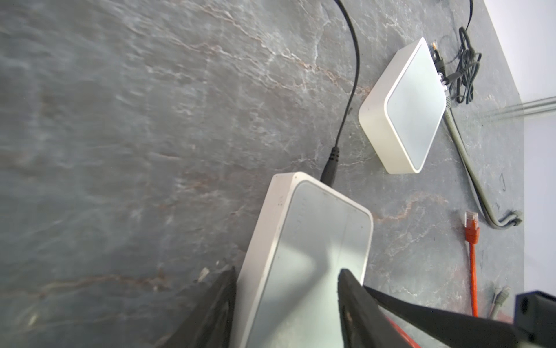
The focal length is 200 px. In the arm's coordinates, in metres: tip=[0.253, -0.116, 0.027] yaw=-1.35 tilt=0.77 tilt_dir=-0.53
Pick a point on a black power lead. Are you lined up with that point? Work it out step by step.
Black power lead: pixel (331, 157)
Where the gripper would land if lowered vertically: (279, 284)
Gap right in the image ~ 0.052 m
Gap up in the image ~ 0.063 m
Image right, in the arm's axes = (cos(yaw), sin(yaw)) = (cos(-1.35), sin(-1.35)) = (0.219, -0.976)
Image up, in the arm's axes = (-sin(yaw), cos(yaw)) = (0.976, 0.219)
Move = gap right * image right + gap up * image up = 0.052 * (0.219, -0.976) + 0.063 * (0.976, 0.219) = (0.073, -0.037) m
Goal = tip + move = (0.253, -0.116) + (0.073, -0.037) = (0.326, -0.153) m
Length of the move = sqrt(0.073**2 + (-0.037)**2) = 0.082 m
Lined up (within 0.02 m)? 0.082 >= 0.02, so no
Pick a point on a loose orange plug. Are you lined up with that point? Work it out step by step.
Loose orange plug: pixel (471, 229)
Where the gripper would land if lowered vertically: (279, 284)
Gap right in the image ~ 0.320 m
Gap up in the image ~ -0.013 m, ignoring height (the point only appears above the landing spot because of the viewpoint)
Image right, in the arm's axes = (cos(yaw), sin(yaw)) = (cos(-1.35), sin(-1.35)) = (0.219, -0.976)
Image up, in the arm's axes = (-sin(yaw), cos(yaw)) = (0.976, 0.219)
Move = gap right * image right + gap up * image up = 0.320 * (0.219, -0.976) + (-0.013) * (0.976, 0.219) = (0.057, -0.315) m
Goal = tip + move = (0.253, -0.116) + (0.057, -0.315) = (0.310, -0.431) m
Length of the move = sqrt(0.057**2 + (-0.315)**2) = 0.320 m
Lined up (within 0.02 m)? 0.320 >= 0.02, so no
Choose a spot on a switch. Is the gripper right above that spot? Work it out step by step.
Switch: pixel (300, 235)
Where the gripper would land if lowered vertically: (279, 284)
Gap right in the image ~ 0.008 m
Gap up in the image ~ 0.022 m
Image right, in the arm's axes = (cos(yaw), sin(yaw)) = (cos(-1.35), sin(-1.35)) = (0.219, -0.976)
Image up, in the arm's axes = (-sin(yaw), cos(yaw)) = (0.976, 0.219)
Move = gap right * image right + gap up * image up = 0.008 * (0.219, -0.976) + 0.022 * (0.976, 0.219) = (0.023, -0.003) m
Goal = tip + move = (0.253, -0.116) + (0.023, -0.003) = (0.276, -0.119) m
Length of the move = sqrt(0.023**2 + (-0.003)**2) = 0.023 m
Lined up (within 0.02 m)? 0.023 >= 0.02, so no
